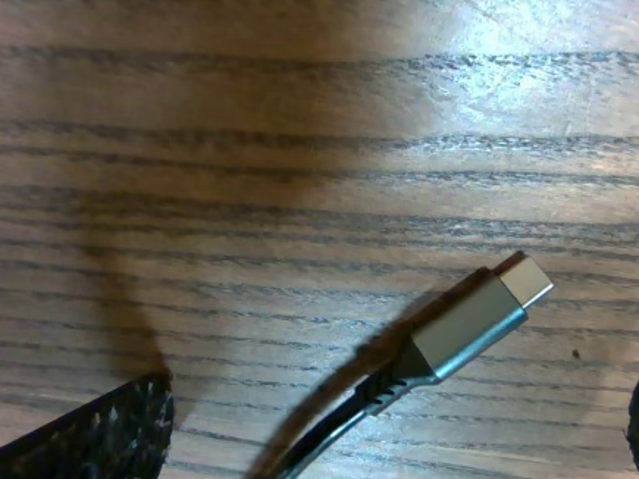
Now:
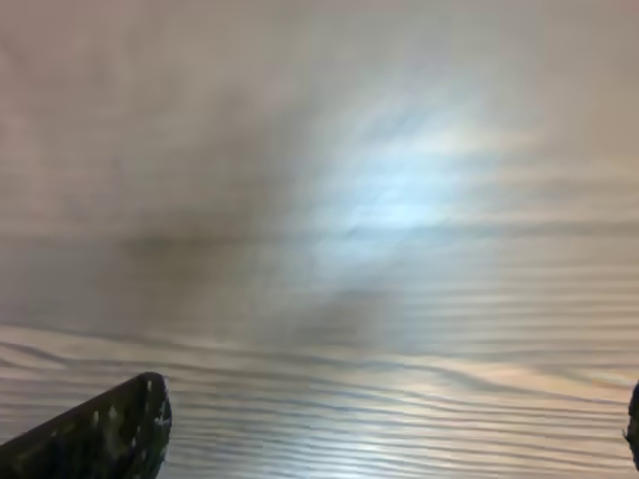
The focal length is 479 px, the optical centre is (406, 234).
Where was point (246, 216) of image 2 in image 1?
[352, 162]
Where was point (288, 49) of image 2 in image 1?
out of view
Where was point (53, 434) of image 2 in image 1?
on the gripper
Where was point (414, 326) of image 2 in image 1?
out of view
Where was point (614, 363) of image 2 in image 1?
out of view
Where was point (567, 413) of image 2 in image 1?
out of view
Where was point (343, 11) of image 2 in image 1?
out of view
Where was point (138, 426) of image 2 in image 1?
on the gripper
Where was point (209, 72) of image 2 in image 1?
out of view
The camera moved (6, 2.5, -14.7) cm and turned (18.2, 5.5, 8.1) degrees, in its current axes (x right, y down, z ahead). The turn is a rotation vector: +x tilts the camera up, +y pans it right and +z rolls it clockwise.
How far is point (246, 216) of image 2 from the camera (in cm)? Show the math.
Same point in image 1: (352, 162)
Lens distortion: small
With the camera's turn undone = (352, 162) rotated by (-18.2, -5.5, -8.1) degrees = (305, 327)
Shift in y = 327 - 216 = 111 px
Pixels from centre = 327 - 234 = 93 px
Depth = (focal length * move down - pixels from centre * move ahead) / shift = (479 * 2.5 - 93 * (-14.7)) / 111 = (1197.5 - (-1367.1)) / 111 = 2564.6 / 111 = 23.1 cm
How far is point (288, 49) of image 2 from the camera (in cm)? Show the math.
Same point in image 1: out of view, so can't triangulate
Depth by eye: about 23.4 cm
